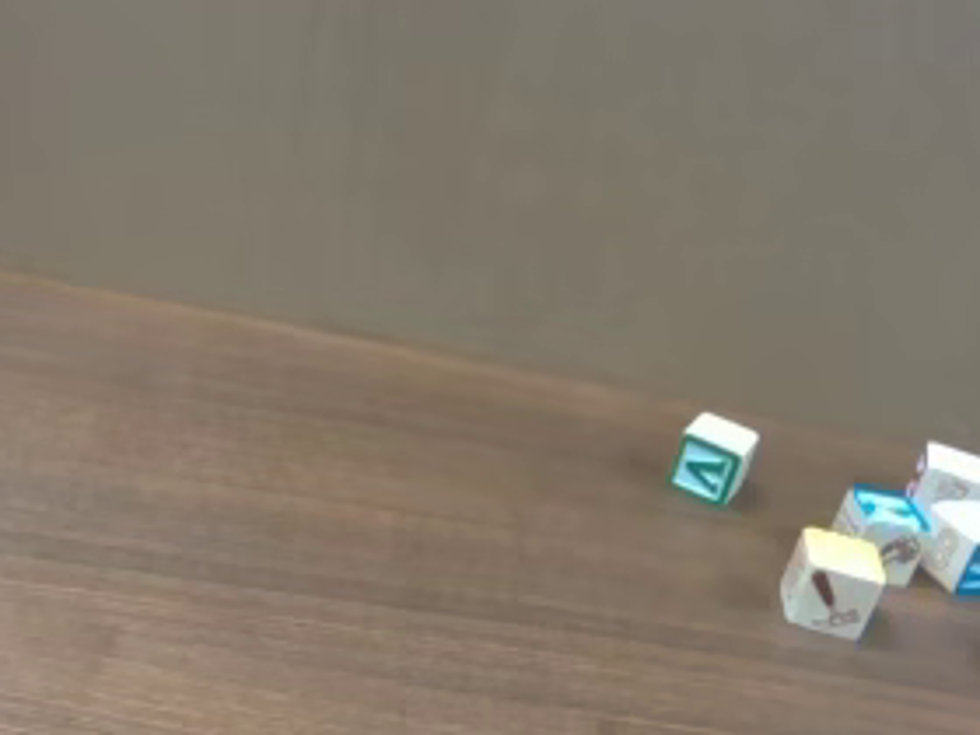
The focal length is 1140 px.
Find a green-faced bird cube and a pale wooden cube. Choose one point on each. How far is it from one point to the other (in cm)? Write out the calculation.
Green-faced bird cube: at (883, 519), depth ~ 48.8 cm
Pale wooden cube: at (831, 586), depth ~ 44.9 cm
Difference in the image plane ~ 4.5 cm
Depth difference = 48.8 - 44.9 = 3.9 cm
Total distance = sqrt(difference in the image plane**2 + depth difference**2) = sqrt(4.5**2 + 3.9**2) = 6.0 cm
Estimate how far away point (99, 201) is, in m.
0.604
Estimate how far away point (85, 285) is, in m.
0.618
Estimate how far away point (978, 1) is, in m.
0.526
